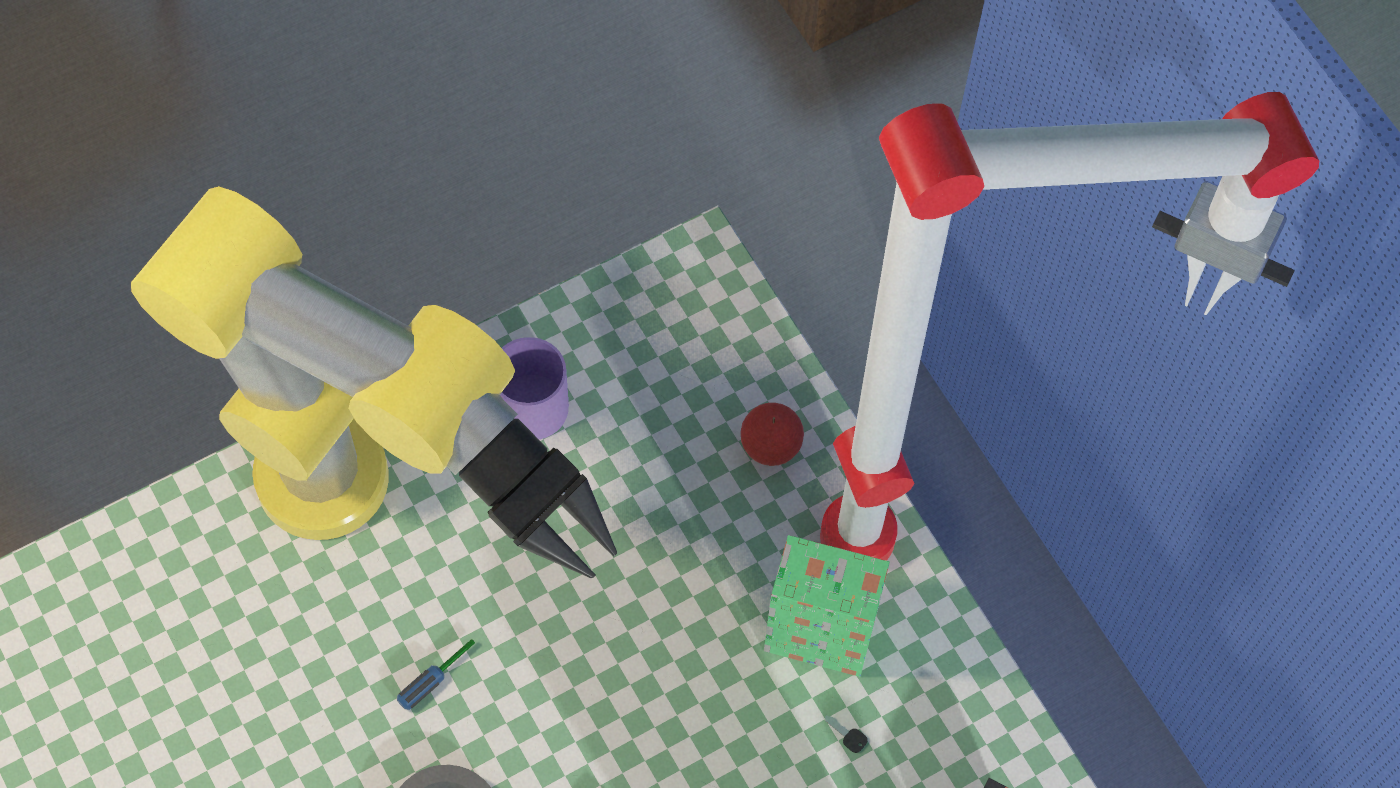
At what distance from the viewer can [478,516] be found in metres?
2.50

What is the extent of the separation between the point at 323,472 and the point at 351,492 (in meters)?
0.07

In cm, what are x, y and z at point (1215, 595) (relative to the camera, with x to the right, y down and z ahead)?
(59.4, 23.2, 279.1)

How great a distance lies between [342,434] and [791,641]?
487mm

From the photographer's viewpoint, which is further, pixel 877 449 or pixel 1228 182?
pixel 877 449

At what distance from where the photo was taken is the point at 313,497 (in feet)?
8.05

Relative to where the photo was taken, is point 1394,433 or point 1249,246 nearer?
point 1249,246

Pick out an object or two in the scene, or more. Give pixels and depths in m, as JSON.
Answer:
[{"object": "box", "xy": [824, 605], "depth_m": 2.292}, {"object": "key", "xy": [849, 736], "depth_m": 2.407}]

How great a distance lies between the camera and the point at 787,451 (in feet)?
8.17

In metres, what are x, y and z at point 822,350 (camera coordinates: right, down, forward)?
(0.170, -0.060, 3.361)

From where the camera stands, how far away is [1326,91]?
205.8cm

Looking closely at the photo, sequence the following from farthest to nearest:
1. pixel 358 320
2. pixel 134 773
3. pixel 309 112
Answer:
pixel 309 112, pixel 134 773, pixel 358 320

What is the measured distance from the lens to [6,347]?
333.9cm

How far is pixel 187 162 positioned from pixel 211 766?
131.2cm

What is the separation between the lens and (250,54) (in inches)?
139.54

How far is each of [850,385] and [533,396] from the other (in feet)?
2.87

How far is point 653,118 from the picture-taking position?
351.2 centimetres

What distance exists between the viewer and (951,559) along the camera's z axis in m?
3.24
